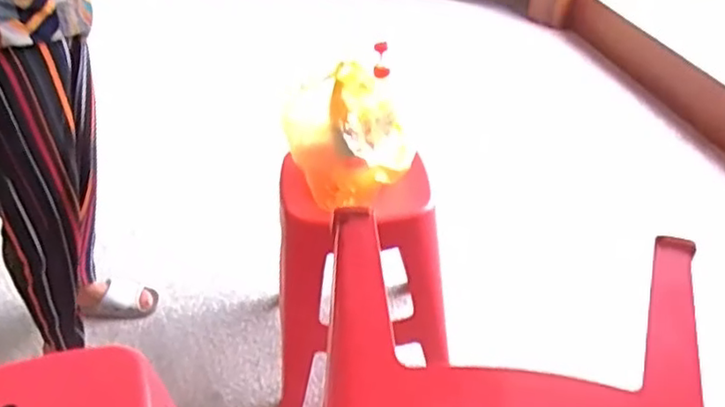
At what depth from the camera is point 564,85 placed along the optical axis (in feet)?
7.866

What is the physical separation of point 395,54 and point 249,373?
1.377m

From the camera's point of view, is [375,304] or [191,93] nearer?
[375,304]

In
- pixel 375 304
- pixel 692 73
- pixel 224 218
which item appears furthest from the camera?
pixel 692 73

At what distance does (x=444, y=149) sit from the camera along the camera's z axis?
228.8 centimetres

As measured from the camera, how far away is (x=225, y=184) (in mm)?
2118

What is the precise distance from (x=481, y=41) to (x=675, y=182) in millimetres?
871

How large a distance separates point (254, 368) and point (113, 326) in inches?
14.88

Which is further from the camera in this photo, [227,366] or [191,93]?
[191,93]

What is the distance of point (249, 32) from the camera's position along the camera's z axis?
219.9 centimetres

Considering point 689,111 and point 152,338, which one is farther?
point 689,111

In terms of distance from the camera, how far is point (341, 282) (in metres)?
0.611

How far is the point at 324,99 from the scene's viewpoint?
1075mm

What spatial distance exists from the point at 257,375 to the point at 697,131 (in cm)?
175.1

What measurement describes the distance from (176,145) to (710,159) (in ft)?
5.829

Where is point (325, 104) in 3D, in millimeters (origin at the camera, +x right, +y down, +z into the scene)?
(-64, -168, 1074)

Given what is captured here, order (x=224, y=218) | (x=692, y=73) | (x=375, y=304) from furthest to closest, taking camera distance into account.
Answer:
1. (x=692, y=73)
2. (x=224, y=218)
3. (x=375, y=304)

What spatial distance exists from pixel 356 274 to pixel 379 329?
62mm

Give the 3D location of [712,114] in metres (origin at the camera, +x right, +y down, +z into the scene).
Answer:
(1.195, -0.303, 2.165)

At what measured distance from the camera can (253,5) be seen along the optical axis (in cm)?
218.1

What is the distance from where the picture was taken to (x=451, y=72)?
2.438 metres

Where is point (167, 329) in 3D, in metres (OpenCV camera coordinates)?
(-0.462, 0.297, 1.498)

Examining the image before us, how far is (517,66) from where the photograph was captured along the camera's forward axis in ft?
7.912
